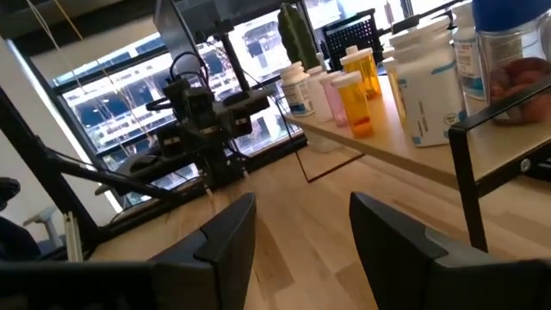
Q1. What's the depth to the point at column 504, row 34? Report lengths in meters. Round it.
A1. Roughly 0.17 meters from the viewpoint.

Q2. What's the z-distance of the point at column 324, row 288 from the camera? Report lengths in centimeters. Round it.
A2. 32 centimeters or so.

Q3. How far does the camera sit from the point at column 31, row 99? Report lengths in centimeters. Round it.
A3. Looks like 290 centimeters.

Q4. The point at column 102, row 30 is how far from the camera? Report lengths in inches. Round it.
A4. Depth: 126 inches.

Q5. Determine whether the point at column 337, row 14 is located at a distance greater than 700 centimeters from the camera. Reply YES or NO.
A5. NO.

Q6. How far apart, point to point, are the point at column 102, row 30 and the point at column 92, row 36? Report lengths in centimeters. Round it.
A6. Roughly 13 centimeters in a straight line.

